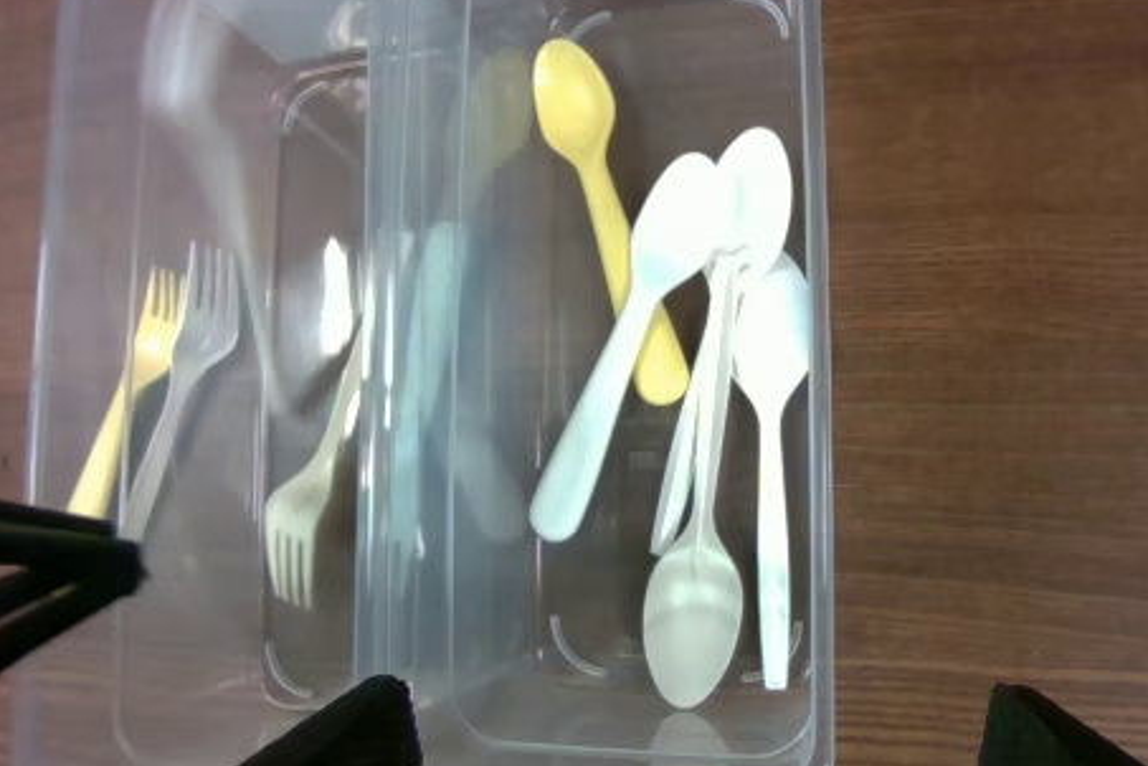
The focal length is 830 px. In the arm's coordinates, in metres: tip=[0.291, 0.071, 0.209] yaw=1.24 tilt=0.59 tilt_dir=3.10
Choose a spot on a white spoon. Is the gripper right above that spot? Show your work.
White spoon: at (685, 209)
Spot straight below the gripper: (806, 588)
Offset right in the picture ≈ -0.043 m
Offset up in the picture ≈ 0.143 m
Picture right, in the arm's axes = (cos(yaw), sin(yaw)) = (cos(1.24), sin(1.24)) = (0.325, 0.946)
Picture up, in the arm's axes = (-sin(yaw), cos(yaw)) = (-0.946, 0.325)
Move = offset right · picture right + offset up · picture up = -0.043 · (0.325, 0.946) + 0.143 · (-0.946, 0.325) = (-0.149, 0.006) m
Goal = tip + move = (0.291, 0.071) + (-0.149, 0.006) = (0.142, 0.077) m
Length of the move = √((-0.149)² + 0.006²) = 0.149 m
Lined up (within 0.02 m)? 0.149 ≥ 0.02, so no
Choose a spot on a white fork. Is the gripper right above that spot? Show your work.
White fork: at (206, 343)
Spot straight below the gripper: (806, 588)
Offset right in the picture ≈ -0.276 m
Offset up in the picture ≈ 0.105 m
Picture right, in the arm's axes = (cos(yaw), sin(yaw)) = (cos(1.24), sin(1.24)) = (0.325, 0.946)
Picture up, in the arm's axes = (-sin(yaw), cos(yaw)) = (-0.946, 0.325)
Move = offset right · picture right + offset up · picture up = -0.276 · (0.325, 0.946) + 0.105 · (-0.946, 0.325) = (-0.189, -0.227) m
Goal = tip + move = (0.291, 0.071) + (-0.189, -0.227) = (0.102, -0.156) m
Length of the move = √((-0.189)² + (-0.227)²) = 0.295 m
Lined up (within 0.02 m)? 0.295 ≥ 0.02, so no
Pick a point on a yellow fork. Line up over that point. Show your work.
Yellow fork: at (165, 285)
Spot straight below the gripper: (806, 588)
Offset right in the picture ≈ -0.303 m
Offset up in the picture ≈ 0.135 m
Picture right, in the arm's axes = (cos(yaw), sin(yaw)) = (cos(1.24), sin(1.24)) = (0.325, 0.946)
Picture up, in the arm's axes = (-sin(yaw), cos(yaw)) = (-0.946, 0.325)
Move = offset right · picture right + offset up · picture up = -0.303 · (0.325, 0.946) + 0.135 · (-0.946, 0.325) = (-0.226, -0.243) m
Goal = tip + move = (0.291, 0.071) + (-0.226, -0.243) = (0.065, -0.172) m
Length of the move = √((-0.226)² + (-0.243)²) = 0.332 m
Lined up before moving (within 0.02 m)? 0.332 ≥ 0.02, so no
